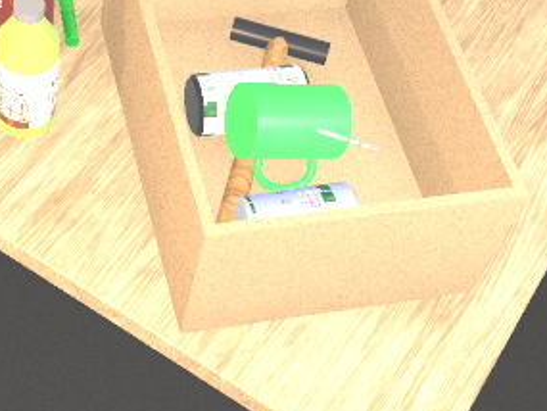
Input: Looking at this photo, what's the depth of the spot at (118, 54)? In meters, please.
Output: 1.32
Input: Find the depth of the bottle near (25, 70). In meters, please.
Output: 1.19
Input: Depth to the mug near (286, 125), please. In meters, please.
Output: 1.22
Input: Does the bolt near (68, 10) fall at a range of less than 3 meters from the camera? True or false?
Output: True.
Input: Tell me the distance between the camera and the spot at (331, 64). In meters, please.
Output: 1.41
